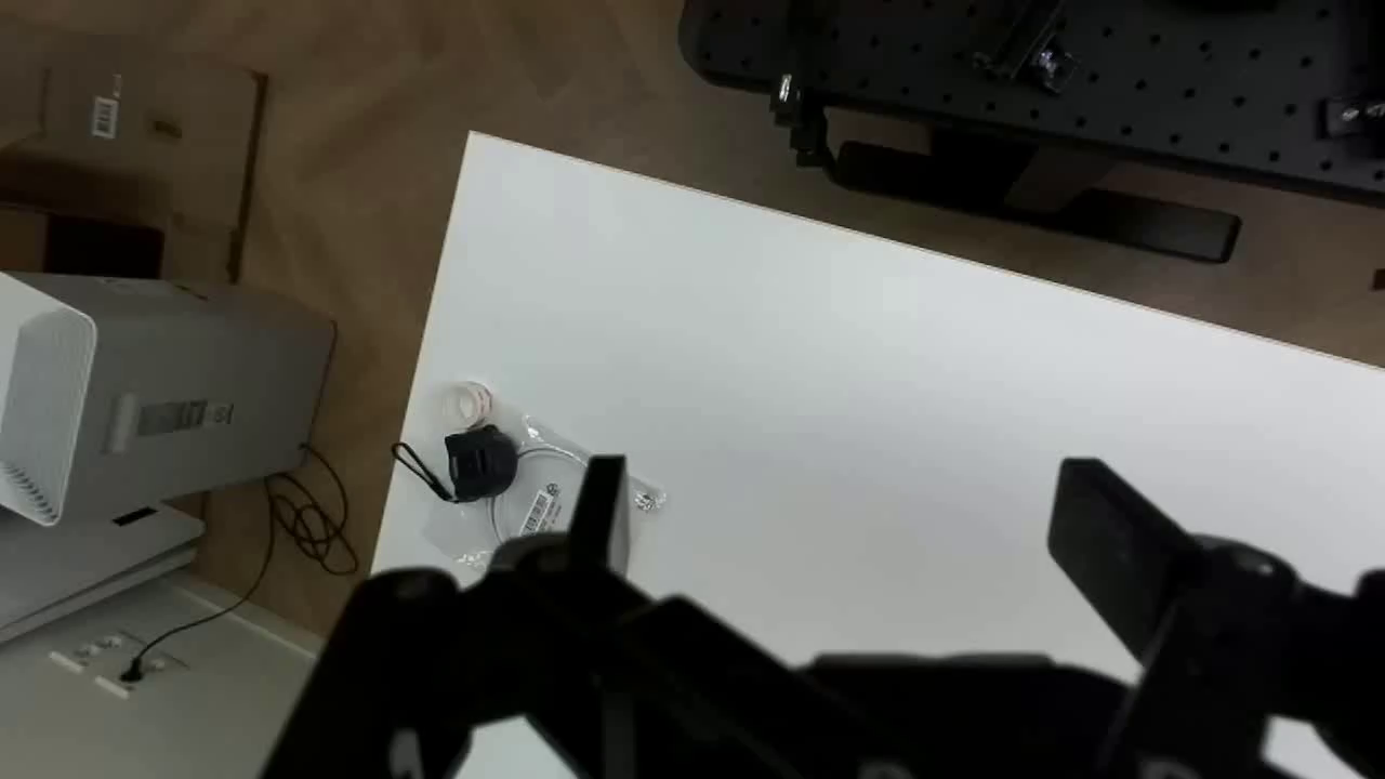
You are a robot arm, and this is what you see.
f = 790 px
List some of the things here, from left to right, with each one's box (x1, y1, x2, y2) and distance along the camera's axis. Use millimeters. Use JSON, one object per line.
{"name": "white air purifier", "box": [0, 274, 334, 526], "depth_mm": 1268}
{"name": "cardboard box", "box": [0, 17, 264, 278], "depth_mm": 1799}
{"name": "black power cable", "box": [119, 444, 359, 684], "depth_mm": 1791}
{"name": "clear plastic bag", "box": [423, 406, 667, 572], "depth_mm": 731}
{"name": "clear tape roll", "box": [445, 381, 494, 431], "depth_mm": 742}

